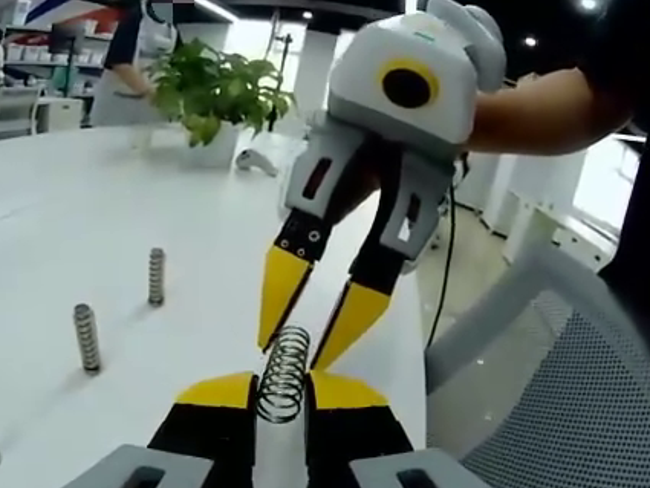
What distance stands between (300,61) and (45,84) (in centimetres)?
390.0

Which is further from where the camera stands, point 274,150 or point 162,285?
point 274,150

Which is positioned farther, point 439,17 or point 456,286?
point 456,286

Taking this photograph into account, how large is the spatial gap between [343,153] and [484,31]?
10.2cm

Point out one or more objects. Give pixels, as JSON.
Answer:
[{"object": "spring", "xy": [282, 374]}]

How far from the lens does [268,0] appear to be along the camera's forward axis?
3893mm

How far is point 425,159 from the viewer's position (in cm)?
17.2

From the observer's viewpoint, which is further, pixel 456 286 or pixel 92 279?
pixel 456 286

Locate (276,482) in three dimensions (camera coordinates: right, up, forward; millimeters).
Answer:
(-24, -144, 154)

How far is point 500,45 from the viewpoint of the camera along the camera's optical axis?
12.3 cm

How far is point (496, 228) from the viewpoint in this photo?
14.924 ft

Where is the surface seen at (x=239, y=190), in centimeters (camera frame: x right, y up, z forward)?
(-18.0, 11.3, 65.9)

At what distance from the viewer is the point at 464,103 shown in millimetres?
132

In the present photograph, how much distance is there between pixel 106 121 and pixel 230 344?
1.400 meters

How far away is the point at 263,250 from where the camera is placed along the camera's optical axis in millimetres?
435

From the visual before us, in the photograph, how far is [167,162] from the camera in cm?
73.0

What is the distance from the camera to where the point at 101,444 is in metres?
0.132

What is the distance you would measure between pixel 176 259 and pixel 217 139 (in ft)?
1.645
